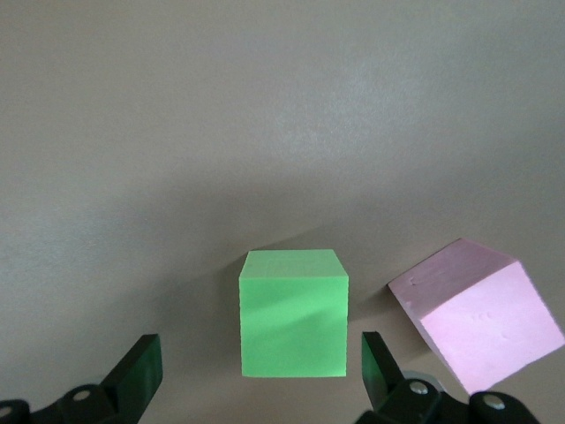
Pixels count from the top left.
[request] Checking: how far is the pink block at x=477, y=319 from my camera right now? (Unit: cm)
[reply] It's 19.1 cm away.
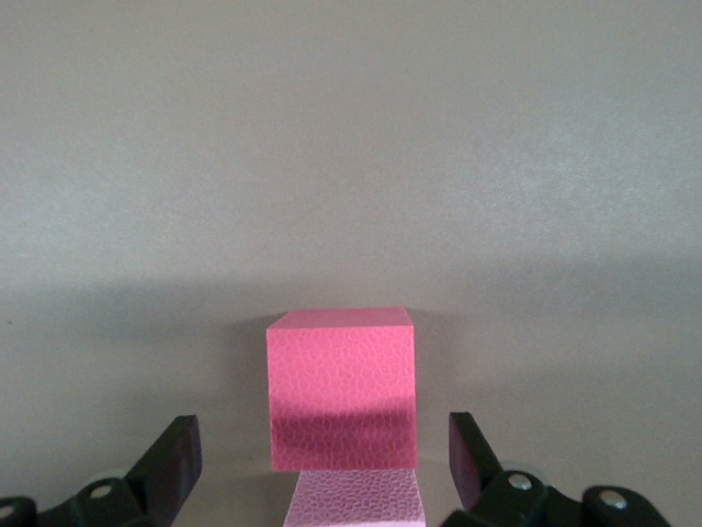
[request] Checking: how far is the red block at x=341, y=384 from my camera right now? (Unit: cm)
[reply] It's 16.8 cm away.
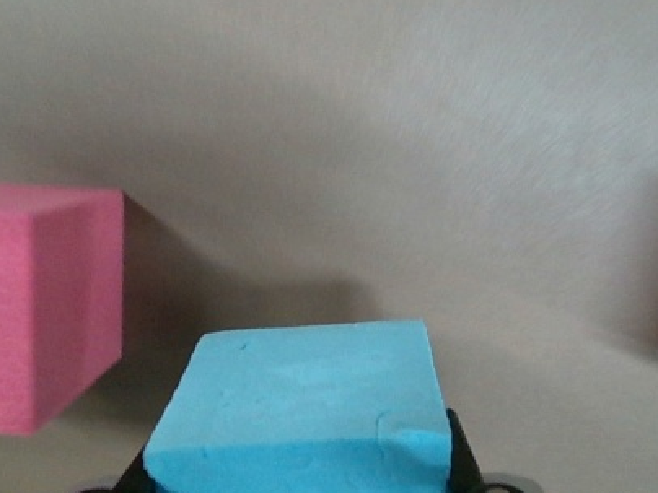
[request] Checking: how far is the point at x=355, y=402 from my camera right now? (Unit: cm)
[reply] It's 12.9 cm away.
